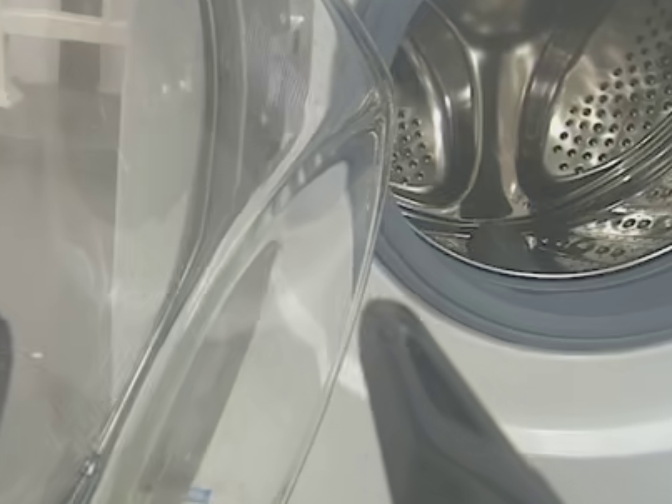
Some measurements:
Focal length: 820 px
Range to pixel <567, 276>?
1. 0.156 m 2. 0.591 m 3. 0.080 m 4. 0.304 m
2. 0.591 m
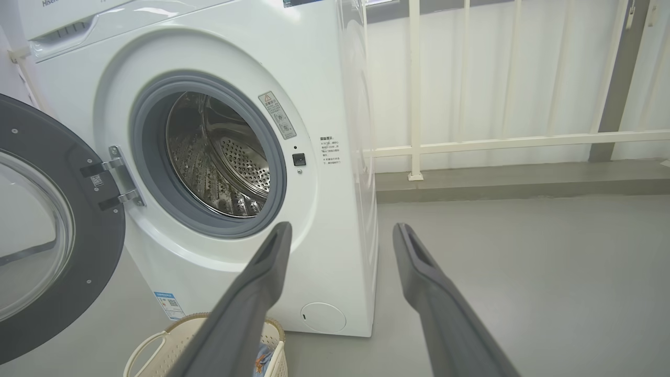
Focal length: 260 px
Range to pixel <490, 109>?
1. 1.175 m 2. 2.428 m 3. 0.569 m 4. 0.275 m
1. 1.175 m
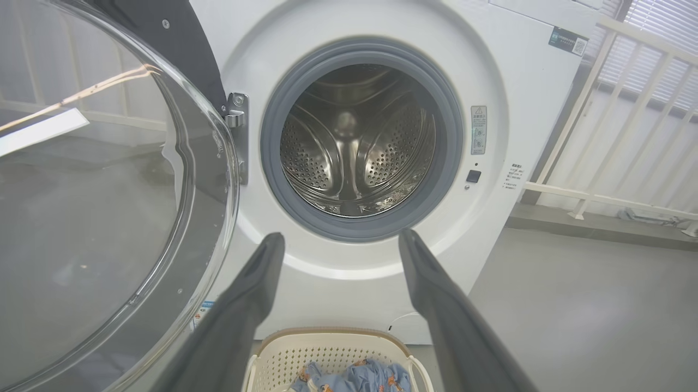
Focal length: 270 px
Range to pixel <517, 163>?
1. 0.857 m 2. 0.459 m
2. 0.459 m
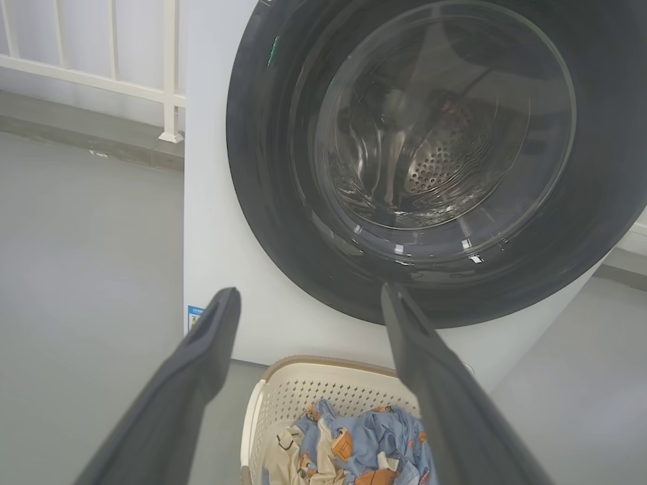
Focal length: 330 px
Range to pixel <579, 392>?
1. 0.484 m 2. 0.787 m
2. 0.787 m
